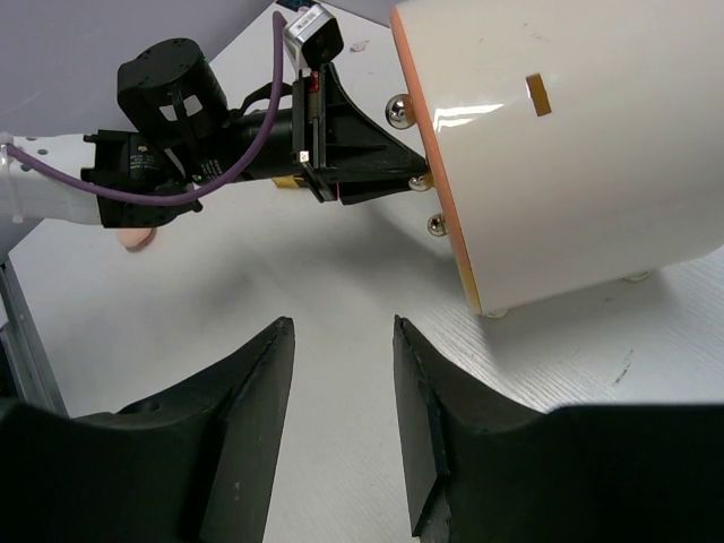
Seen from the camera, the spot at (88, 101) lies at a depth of 0.756 m.
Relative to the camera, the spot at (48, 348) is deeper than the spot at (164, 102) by 0.316 m.
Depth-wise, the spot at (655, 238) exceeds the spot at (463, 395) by 0.186 m.
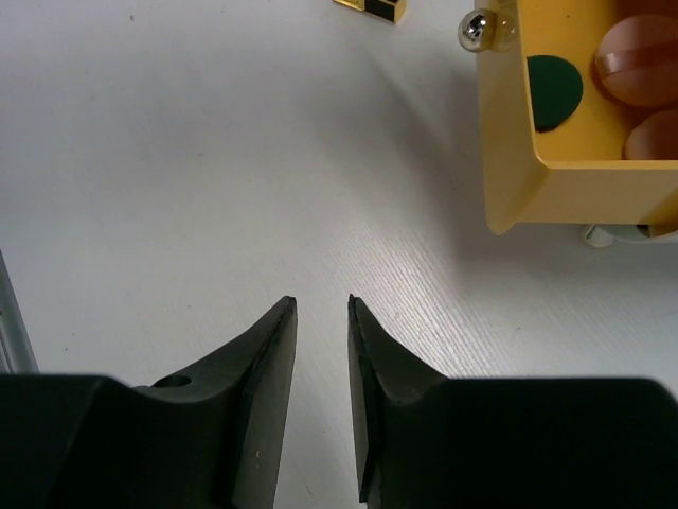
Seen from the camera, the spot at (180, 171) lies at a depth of 0.387 m.
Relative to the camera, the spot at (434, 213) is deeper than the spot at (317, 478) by 0.052 m.
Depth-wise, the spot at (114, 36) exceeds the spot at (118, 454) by 0.406 m.
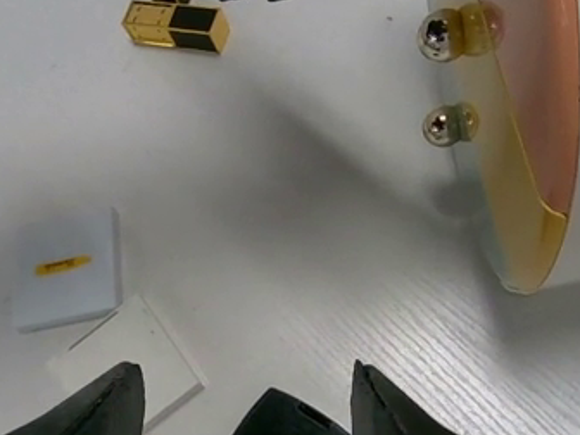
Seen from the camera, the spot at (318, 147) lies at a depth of 0.461 m.
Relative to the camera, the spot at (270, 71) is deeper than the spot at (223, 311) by 0.071 m.
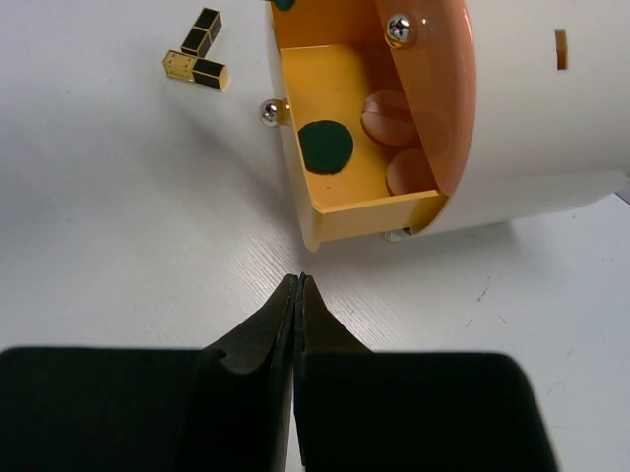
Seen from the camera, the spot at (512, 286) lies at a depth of 0.424 m.
